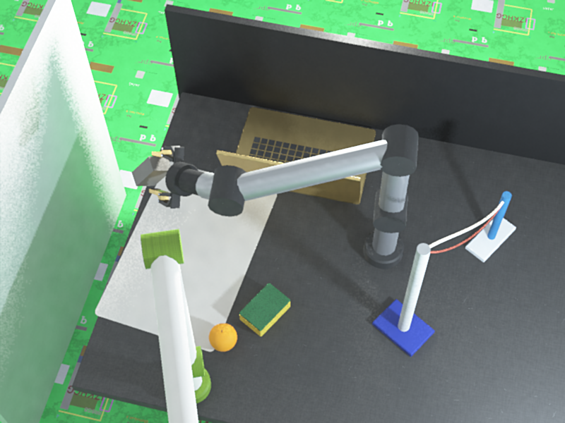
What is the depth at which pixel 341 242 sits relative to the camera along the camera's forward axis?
2.241 meters

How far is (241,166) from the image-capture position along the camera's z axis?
2191mm

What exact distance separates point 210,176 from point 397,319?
56.6cm

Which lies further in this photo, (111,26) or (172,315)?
(111,26)

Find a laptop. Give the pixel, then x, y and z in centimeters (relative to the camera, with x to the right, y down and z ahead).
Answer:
[297, 144], at (3.9, -16.9, 237.1)

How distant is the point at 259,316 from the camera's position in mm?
2104

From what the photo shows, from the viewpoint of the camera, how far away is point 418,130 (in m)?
2.371

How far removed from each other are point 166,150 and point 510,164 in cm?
89.3

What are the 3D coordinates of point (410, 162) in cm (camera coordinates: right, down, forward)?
(25.0, -9.6, 182.0)

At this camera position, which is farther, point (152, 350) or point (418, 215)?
point (418, 215)

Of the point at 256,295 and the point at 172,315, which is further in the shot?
the point at 256,295

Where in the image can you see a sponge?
[265,309]

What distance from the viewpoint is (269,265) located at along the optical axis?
2210 mm

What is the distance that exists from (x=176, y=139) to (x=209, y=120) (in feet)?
0.336

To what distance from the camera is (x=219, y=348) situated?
2064 millimetres

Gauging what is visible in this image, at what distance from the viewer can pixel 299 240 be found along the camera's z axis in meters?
2.245

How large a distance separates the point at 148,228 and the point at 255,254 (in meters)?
0.269

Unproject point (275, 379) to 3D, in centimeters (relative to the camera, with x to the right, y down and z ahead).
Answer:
(-1.5, 37.3, 206.5)

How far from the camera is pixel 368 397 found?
6.703 ft
